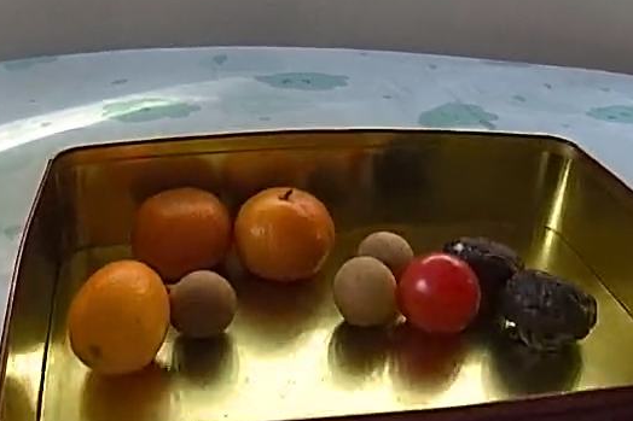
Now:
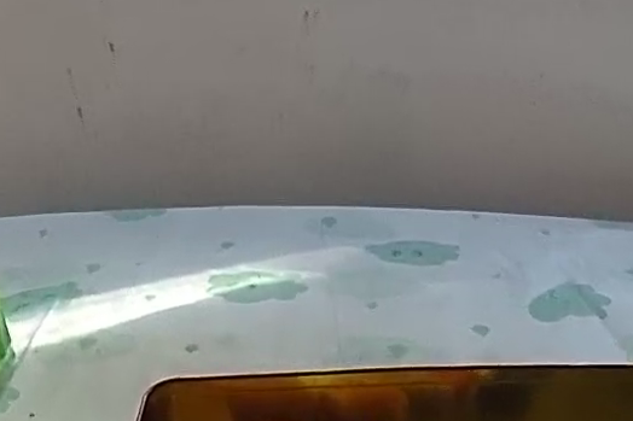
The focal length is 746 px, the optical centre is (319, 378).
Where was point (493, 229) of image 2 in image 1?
[381, 64]
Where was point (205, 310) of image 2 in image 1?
[100, 129]
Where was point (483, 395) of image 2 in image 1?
[378, 166]
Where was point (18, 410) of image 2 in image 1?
out of view
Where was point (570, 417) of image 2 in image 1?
[466, 186]
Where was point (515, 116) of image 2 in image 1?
out of view
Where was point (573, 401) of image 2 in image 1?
[467, 168]
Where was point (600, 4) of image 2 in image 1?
out of view
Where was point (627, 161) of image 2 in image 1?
[513, 12]
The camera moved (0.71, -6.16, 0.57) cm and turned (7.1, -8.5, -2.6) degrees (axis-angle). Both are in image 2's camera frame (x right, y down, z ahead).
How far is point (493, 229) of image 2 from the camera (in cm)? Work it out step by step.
Same point in image 1: (381, 64)
Lens distortion: too large to triangulate
Depth ≈ 57.2 cm
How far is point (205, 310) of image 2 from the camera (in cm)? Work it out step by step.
Same point in image 1: (100, 129)
Lens distortion: too large to triangulate
Depth ≈ 45.4 cm
